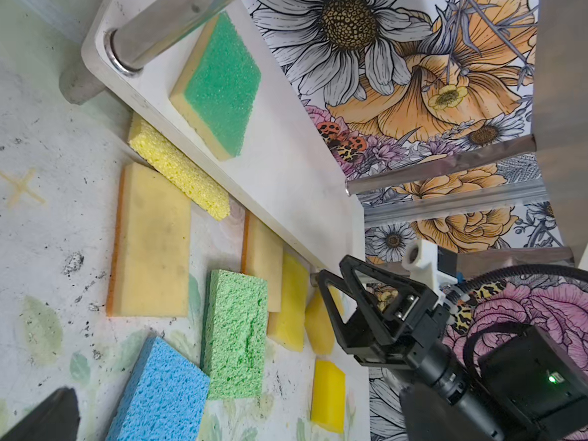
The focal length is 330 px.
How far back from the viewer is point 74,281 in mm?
221

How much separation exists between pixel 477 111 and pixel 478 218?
0.310 metres

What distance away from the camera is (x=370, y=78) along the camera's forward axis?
67.5 cm

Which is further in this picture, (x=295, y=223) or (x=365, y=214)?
(x=365, y=214)

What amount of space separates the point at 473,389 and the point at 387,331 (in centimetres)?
10.5

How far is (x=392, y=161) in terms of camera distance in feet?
2.869

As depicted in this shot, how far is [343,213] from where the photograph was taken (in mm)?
597

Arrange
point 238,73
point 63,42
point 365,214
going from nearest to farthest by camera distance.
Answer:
point 63,42 → point 238,73 → point 365,214

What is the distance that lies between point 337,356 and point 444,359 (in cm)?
33.5

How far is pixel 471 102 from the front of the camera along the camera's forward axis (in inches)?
28.21

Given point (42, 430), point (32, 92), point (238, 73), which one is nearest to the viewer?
point (42, 430)

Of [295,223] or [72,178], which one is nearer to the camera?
[72,178]

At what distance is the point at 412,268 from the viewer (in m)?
0.395

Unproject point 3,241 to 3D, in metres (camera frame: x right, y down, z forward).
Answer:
(-0.180, 0.012, 0.183)

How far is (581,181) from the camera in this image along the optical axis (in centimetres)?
36.6

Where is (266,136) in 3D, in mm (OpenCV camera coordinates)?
(-34, -89, 380)

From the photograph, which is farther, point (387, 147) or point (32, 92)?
point (387, 147)

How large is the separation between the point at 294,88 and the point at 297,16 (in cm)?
13.8

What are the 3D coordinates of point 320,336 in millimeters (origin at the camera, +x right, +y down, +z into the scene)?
(37, 171, 547)

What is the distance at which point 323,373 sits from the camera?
0.549 m

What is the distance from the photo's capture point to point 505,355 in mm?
335

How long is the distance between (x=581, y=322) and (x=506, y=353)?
0.585 meters

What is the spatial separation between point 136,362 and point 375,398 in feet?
2.408
